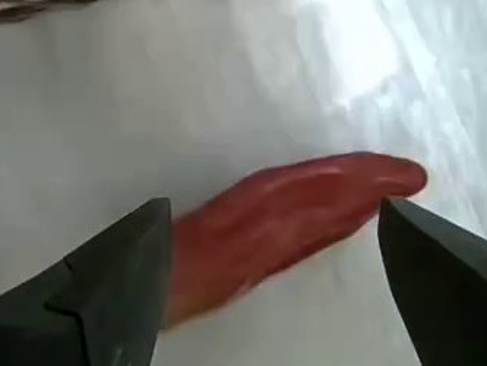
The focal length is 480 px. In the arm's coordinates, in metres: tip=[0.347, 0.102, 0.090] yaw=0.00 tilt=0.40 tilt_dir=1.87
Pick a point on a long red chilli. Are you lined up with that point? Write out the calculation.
Long red chilli: pixel (300, 213)
Going straight down, the gripper lands at: (281, 194)
Error right in the picture: about 0.007 m
Error up in the picture: about -0.007 m
Picture right, in the arm's axes = (cos(yaw), sin(yaw)) = (cos(0.00), sin(0.00)) = (1.000, 0.000)
Picture up, in the arm's axes = (-sin(yaw), cos(yaw)) = (0.000, 1.000)
Move = error right * picture right + error up * picture up = 0.007 * (1.000, 0.000) + (-0.007) * (0.000, 1.000) = (0.007, -0.007) m
Target = tip + move = (0.347, 0.102) + (0.007, -0.007) = (0.354, 0.095) m
Distance to move = sqrt(0.007^2 + (-0.007)^2) = 0.010 m
Lined up (within 0.02 m)? 0.010 < 0.02, so yes
